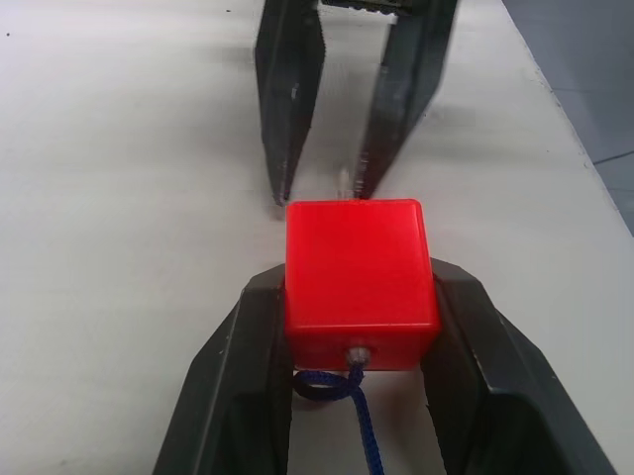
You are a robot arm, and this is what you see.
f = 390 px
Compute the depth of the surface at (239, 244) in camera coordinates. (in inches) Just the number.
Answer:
4.4
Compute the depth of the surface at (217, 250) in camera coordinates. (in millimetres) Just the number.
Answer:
110
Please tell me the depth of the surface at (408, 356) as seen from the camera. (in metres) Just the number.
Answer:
0.083
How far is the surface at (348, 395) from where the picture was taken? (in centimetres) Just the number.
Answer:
8.6
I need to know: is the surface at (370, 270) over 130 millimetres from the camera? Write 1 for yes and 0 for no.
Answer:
0
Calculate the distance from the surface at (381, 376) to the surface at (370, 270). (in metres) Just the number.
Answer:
0.031
